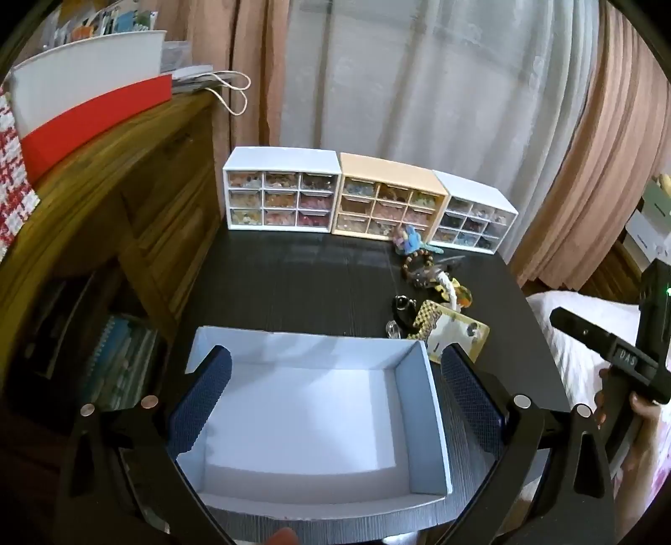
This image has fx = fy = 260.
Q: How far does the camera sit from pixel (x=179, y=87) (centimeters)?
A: The depth is 29.8 cm.
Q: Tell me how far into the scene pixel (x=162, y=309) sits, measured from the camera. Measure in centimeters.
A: I'd say 43.6 cm.
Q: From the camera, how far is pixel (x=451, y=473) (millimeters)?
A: Pixel (x=451, y=473) sits about 201 mm away.
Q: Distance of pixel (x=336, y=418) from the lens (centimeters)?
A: 24.0 cm, roughly.
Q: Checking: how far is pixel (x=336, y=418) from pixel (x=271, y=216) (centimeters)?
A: Just about 32.6 cm.
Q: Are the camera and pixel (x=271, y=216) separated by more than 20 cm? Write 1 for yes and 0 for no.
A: 1
